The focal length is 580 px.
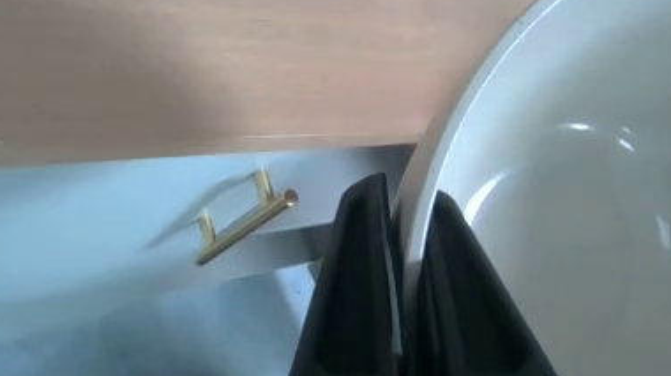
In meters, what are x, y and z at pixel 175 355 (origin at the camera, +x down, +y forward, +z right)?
(0.279, 0.950, -0.265)

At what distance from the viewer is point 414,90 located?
12.08 inches

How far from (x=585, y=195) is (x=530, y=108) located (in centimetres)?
3.4

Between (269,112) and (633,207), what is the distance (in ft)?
0.469

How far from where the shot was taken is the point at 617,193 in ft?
0.531

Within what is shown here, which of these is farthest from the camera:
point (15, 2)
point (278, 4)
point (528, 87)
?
point (278, 4)

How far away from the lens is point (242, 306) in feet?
3.446

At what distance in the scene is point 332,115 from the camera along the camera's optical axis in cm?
26.3

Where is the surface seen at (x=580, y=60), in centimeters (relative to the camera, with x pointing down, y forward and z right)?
(-3.0, 13.9, 5.9)

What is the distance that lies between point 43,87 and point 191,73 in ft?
0.180

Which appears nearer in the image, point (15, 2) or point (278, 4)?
point (15, 2)

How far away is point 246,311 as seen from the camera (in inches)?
41.41

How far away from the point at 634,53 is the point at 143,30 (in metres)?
0.170

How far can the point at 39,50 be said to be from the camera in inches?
7.73

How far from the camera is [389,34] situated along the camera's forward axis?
1.038 feet

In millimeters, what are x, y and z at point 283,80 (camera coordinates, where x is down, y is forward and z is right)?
(-46, 255, -22)

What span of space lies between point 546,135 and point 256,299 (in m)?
0.964

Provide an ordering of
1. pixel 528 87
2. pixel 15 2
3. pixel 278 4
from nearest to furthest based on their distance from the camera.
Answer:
pixel 528 87, pixel 15 2, pixel 278 4

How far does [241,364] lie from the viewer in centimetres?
101.7

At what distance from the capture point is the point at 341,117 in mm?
266

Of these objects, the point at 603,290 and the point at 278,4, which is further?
the point at 278,4
